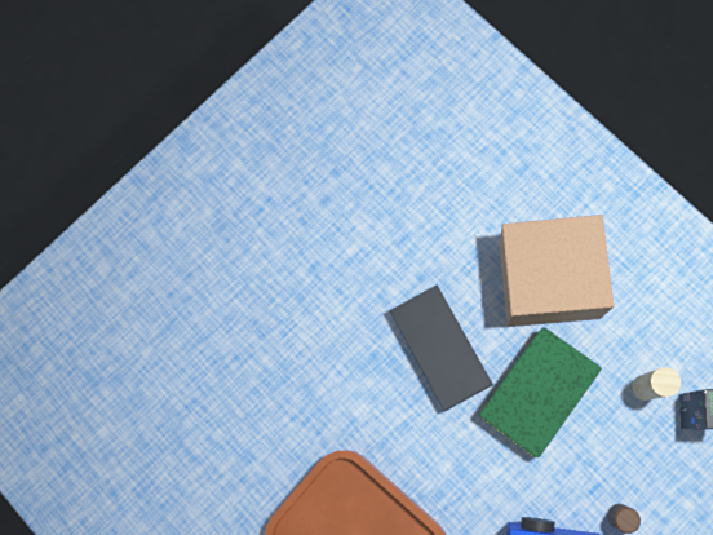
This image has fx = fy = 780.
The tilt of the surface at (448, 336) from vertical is 90°.
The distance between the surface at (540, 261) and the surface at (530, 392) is 4.1 in.
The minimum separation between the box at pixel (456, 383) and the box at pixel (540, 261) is 1.3 in.
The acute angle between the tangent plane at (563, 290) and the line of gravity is 90°.
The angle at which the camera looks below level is 75°.
